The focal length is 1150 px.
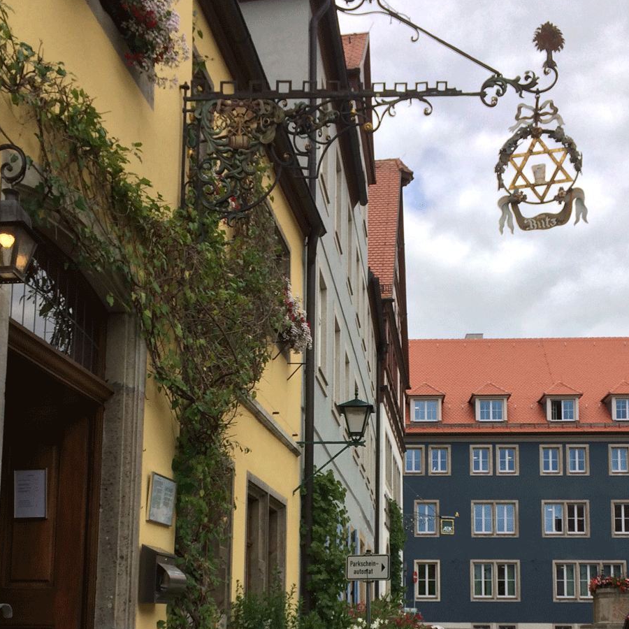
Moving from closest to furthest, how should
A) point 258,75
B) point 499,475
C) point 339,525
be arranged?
point 258,75 → point 339,525 → point 499,475

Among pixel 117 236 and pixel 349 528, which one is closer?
pixel 117 236

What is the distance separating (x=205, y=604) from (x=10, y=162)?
3663 millimetres

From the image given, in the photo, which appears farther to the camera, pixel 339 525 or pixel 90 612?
pixel 339 525

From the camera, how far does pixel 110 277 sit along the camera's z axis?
6221 millimetres

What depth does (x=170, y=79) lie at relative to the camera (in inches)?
288

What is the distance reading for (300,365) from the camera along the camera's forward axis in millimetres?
12763

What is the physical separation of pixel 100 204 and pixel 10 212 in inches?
71.2

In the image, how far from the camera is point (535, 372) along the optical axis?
60.5 metres

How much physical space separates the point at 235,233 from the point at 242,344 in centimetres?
183

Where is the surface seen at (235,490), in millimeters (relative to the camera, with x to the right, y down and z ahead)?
(-663, 1488, 9677)

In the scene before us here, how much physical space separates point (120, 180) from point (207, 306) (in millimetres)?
1387

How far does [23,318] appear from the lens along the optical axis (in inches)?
220

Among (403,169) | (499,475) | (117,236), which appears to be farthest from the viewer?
(499,475)

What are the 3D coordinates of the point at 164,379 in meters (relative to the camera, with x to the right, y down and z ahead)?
(-0.91, 0.39, 6.93)

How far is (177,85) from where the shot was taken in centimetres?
785

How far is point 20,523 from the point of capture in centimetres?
637

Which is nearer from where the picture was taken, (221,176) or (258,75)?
(221,176)

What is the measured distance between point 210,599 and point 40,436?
1.79 m

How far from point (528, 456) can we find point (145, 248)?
51.1 meters

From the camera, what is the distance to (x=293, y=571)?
1292cm

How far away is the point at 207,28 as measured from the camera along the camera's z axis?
9413 mm

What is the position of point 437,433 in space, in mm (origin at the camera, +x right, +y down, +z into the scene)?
(6054, 5849, 56419)
